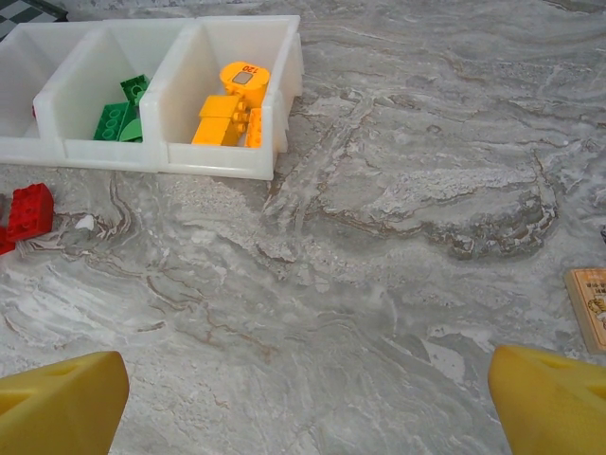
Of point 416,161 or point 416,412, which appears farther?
point 416,161

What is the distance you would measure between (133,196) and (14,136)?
200 mm

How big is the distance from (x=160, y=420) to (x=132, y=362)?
0.054 m

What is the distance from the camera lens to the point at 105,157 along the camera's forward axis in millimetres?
372

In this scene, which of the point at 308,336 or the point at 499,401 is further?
the point at 308,336

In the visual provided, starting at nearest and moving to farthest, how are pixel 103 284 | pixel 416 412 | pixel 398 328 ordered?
pixel 416 412, pixel 398 328, pixel 103 284

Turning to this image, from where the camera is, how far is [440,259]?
1.020ft

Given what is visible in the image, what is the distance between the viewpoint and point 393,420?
0.834 feet

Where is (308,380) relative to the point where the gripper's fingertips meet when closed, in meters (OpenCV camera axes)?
(0.002, 0.078, 0.181)

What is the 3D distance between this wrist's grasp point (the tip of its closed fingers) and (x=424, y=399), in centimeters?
20.4

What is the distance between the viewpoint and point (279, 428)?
0.260 m

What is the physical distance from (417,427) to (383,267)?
0.120 m

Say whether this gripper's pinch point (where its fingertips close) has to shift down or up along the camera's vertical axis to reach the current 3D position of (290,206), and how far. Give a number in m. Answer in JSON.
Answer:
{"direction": "up", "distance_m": 0.056}

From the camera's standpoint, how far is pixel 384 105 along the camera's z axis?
0.413 metres

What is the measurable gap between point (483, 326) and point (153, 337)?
0.865 feet

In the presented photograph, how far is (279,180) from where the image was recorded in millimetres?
377

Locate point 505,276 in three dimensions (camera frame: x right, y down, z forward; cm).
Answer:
(16.2, 3.9, 29.6)

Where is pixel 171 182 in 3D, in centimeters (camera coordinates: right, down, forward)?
(-14.1, -4.9, 39.3)

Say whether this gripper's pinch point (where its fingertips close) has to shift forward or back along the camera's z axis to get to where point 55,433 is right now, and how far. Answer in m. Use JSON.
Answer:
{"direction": "back", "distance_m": 0.024}

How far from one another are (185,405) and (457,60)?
460 mm

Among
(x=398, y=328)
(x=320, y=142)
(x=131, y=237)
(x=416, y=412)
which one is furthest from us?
(x=320, y=142)

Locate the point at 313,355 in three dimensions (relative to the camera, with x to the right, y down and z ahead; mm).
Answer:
(7, 98, 283)

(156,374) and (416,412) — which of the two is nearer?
(416,412)

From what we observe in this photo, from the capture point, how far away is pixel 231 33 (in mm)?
406

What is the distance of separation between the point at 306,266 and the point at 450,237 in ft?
0.419

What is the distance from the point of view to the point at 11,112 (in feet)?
1.456

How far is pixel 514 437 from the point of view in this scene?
85 mm
